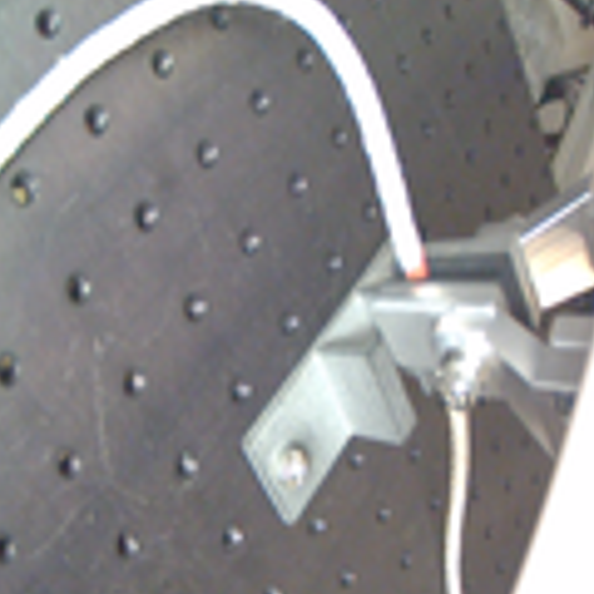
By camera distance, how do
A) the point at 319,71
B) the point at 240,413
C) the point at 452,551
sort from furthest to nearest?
the point at 452,551, the point at 319,71, the point at 240,413

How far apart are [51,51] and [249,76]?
0.062 m

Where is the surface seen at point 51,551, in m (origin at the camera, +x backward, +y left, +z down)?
(-0.120, 0.063, 0.049)

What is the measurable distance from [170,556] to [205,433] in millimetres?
29

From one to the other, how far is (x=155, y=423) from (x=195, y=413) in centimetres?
1.2

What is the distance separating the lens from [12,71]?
0.115 meters

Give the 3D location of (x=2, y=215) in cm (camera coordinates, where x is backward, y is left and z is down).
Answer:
(-11.4, 7.1, -1.5)

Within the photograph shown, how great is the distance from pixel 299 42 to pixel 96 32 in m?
0.070

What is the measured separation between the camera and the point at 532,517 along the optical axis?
10.84 inches

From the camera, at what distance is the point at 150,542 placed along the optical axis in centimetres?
13.7

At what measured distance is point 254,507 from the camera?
0.521 feet

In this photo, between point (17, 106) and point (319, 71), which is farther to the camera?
point (319, 71)

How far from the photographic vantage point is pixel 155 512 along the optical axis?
0.138 metres

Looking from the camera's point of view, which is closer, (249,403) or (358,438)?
(249,403)

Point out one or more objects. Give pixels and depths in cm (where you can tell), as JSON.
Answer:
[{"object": "cable", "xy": [348, 91]}, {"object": "bracket fixture", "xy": [339, 418], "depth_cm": 17.7}]

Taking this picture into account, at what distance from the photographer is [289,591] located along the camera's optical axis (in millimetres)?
167

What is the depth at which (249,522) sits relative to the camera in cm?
15.8

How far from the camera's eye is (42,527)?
119mm
